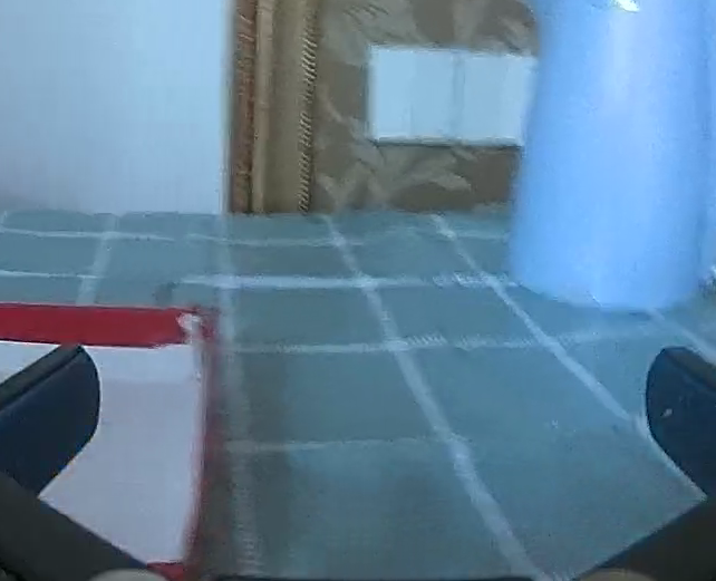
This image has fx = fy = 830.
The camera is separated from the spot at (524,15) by 0.779m.
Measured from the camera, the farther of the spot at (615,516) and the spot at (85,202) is the spot at (85,202).
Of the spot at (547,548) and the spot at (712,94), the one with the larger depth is the spot at (712,94).
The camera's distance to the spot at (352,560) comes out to 0.278m.
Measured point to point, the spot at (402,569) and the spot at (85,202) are 0.662m apart.
